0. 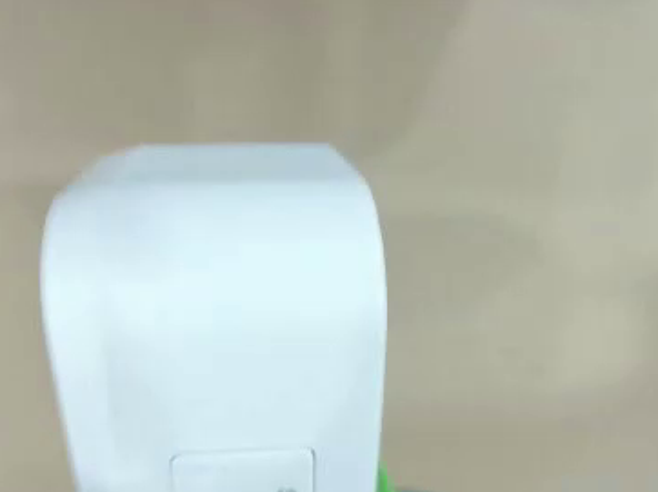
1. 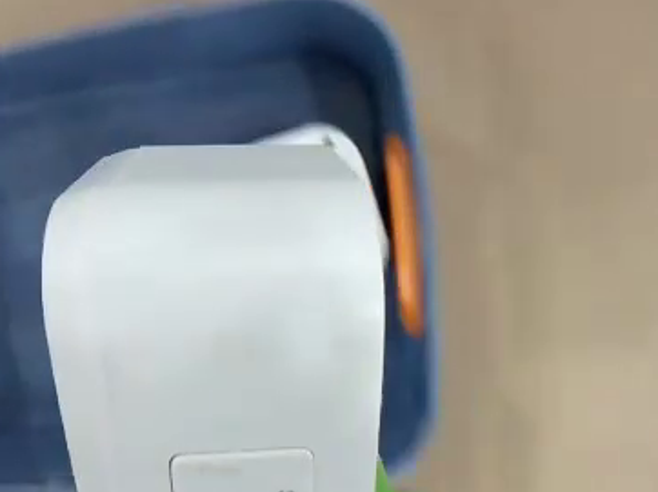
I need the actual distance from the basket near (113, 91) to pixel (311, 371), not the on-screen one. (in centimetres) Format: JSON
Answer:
{"estimate_cm": 28.7}
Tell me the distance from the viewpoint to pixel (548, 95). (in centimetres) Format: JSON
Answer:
{"estimate_cm": 33.9}
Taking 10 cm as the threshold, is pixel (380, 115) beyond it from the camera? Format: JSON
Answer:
{"estimate": true}
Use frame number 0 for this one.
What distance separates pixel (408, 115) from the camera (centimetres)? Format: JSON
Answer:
{"estimate_cm": 27.1}
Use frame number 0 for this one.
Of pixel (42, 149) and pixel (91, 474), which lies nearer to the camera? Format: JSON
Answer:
{"estimate": "pixel (91, 474)"}
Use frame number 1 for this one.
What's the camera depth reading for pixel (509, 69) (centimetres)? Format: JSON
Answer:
{"estimate_cm": 33.8}
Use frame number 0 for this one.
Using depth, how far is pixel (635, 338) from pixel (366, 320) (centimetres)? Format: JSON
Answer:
{"estimate_cm": 25.3}
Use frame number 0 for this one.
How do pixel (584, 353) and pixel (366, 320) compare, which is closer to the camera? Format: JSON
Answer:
{"estimate": "pixel (366, 320)"}
